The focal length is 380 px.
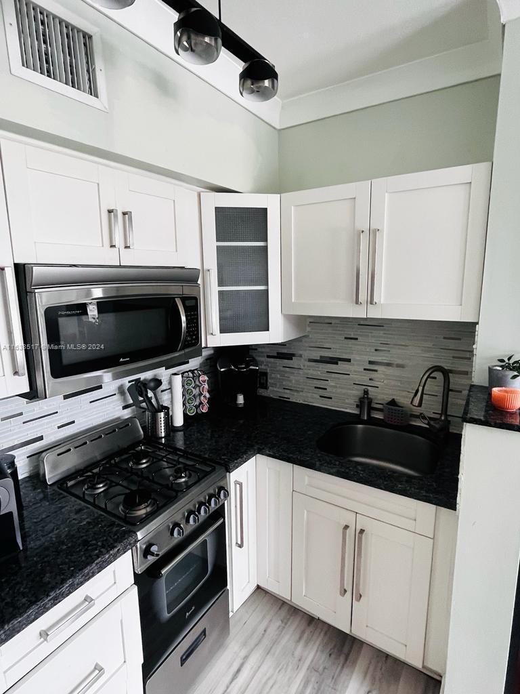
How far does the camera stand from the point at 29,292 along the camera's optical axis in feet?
3.66

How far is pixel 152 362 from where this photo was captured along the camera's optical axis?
1508 mm

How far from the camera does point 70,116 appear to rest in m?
1.18

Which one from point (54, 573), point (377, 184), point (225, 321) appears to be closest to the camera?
point (54, 573)

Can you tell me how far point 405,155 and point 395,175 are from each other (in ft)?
0.59

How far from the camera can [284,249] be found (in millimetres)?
1873

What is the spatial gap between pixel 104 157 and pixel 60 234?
369 millimetres

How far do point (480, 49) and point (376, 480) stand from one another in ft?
5.73

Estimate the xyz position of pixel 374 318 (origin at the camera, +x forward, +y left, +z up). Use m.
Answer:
(1.98, -0.60, 0.15)

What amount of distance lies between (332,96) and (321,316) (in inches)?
42.4

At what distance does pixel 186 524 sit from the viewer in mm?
1357

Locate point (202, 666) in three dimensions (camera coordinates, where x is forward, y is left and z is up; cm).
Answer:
(153, 23, -128)

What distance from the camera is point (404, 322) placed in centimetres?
190

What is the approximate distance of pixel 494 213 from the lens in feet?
4.42

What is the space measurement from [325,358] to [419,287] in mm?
744

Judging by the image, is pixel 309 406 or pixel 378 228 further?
pixel 309 406

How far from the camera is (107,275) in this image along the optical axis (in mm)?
1308

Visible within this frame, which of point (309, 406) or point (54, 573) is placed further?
point (309, 406)

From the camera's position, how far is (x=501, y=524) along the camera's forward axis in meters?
1.14

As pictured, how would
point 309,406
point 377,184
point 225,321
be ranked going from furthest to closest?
point 309,406
point 225,321
point 377,184

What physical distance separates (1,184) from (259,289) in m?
1.12

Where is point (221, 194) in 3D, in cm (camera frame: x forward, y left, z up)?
(175, 18, 70)
